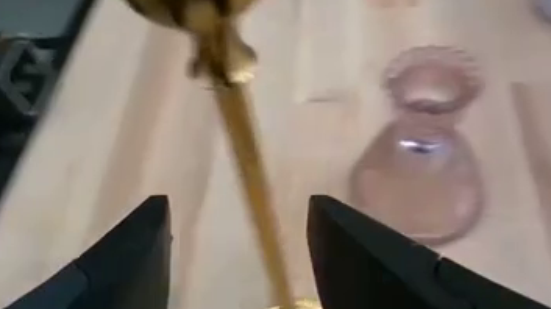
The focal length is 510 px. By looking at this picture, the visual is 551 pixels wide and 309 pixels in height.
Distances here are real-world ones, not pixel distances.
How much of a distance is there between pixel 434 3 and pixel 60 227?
12.03 inches

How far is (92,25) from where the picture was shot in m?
0.429

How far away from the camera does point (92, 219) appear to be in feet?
1.002

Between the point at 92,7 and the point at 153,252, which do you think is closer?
the point at 153,252

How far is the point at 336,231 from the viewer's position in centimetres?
9.3

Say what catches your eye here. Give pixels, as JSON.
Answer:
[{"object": "slender gold candlestick", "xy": [242, 155]}]

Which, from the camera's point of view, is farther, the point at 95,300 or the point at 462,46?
the point at 462,46

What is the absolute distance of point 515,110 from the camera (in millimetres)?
321

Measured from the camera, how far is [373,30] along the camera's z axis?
0.379m

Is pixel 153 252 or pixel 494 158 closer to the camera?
pixel 153 252

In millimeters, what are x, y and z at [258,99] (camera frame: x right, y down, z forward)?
(-13, -38, 351)

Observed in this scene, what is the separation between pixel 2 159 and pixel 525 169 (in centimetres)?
32.9

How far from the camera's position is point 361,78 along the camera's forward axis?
351 mm

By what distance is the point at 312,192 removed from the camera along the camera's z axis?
302 millimetres

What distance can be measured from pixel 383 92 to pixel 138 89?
174 millimetres

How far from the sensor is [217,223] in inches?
11.61

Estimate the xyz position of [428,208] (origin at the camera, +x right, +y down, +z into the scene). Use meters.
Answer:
(0.081, 0.029, 0.288)

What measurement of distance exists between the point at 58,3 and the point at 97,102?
191.1cm
